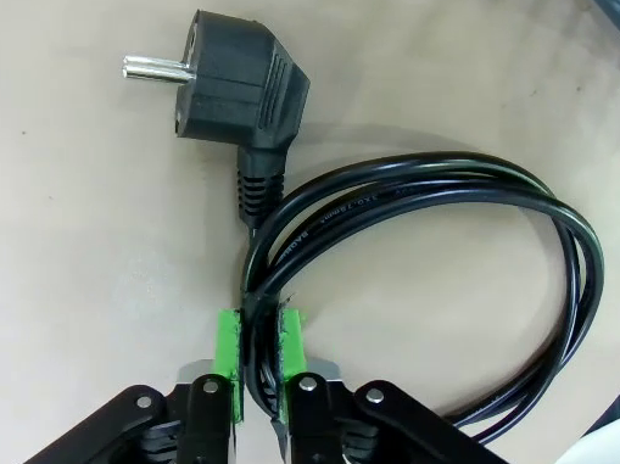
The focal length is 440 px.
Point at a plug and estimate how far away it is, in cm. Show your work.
Position in the image: (244, 89)
Opposite edges: (196, 138), (291, 61)
Size in pixels = √((291 - 196)² + (138 - 61)²) = 122 px
Real size ≈ 3.5 cm
Distance = focal length · real size / size in pixels = 440 · 3.5 / 122 = 12.6 cm
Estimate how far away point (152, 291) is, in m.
0.17
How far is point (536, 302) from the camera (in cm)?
17.1
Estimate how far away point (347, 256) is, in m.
0.16
